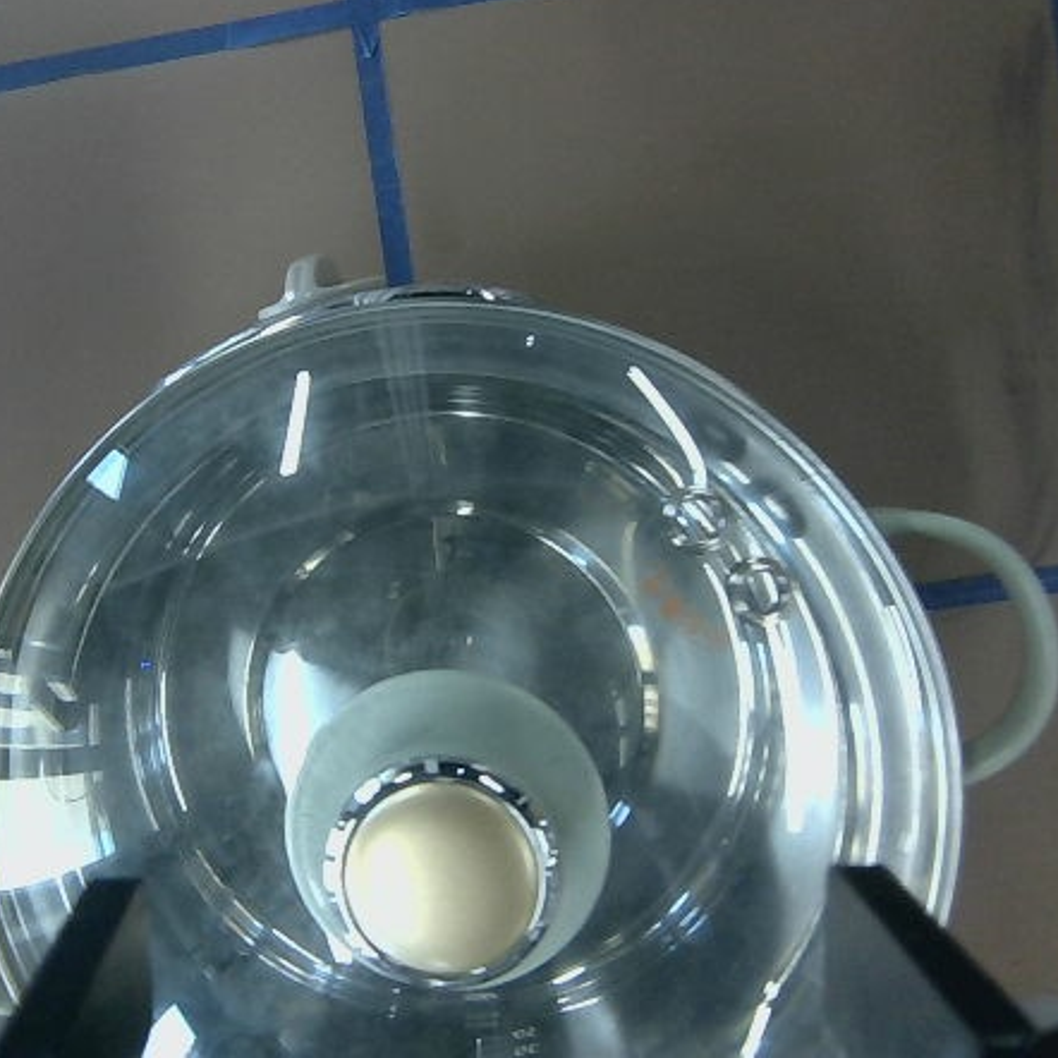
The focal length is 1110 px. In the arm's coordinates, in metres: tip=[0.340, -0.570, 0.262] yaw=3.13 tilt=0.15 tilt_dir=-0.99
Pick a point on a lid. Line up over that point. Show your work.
Lid: pixel (482, 781)
Spot straight below the gripper: (483, 798)
Offset right in the picture: about 0.000 m
Offset up in the picture: about 0.003 m
Picture right, in the arm's axes = (cos(yaw), sin(yaw)) = (cos(3.13), sin(3.13)) = (-1.000, 0.012)
Picture up, in the arm's axes = (-sin(yaw), cos(yaw)) = (-0.012, -1.000)
Move = offset right * picture right + offset up * picture up = 0.000 * (-1.000, 0.012) + 0.003 * (-0.012, -1.000) = (0.000, -0.003) m
Target = tip + move = (0.340, -0.570) + (0.000, -0.003) = (0.340, -0.573) m
Length of the move = sqrt(0.000^2 + (-0.003)^2) = 0.003 m
Lined up already (within 0.02 m)? 0.003 < 0.02, so yes
